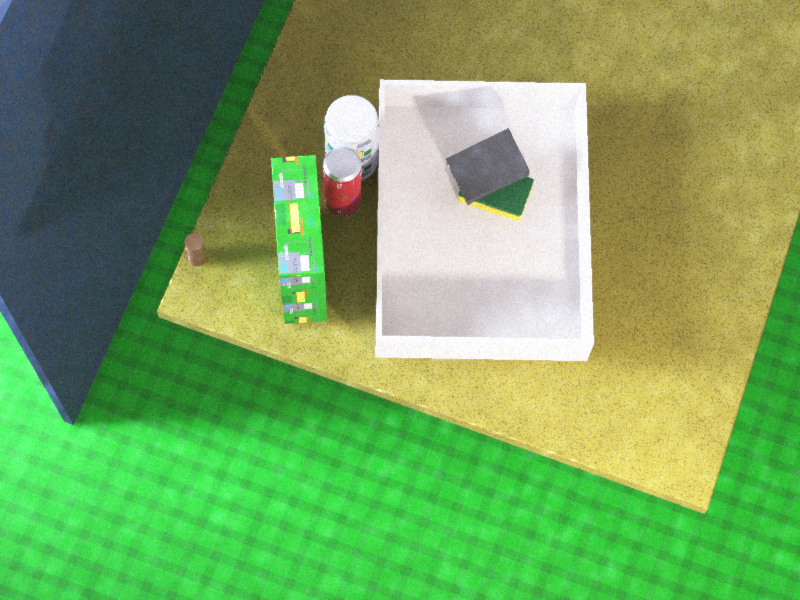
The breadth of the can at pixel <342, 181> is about 0.05 meters.
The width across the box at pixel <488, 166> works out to 0.07 meters.
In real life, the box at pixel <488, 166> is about 0.10 meters long.
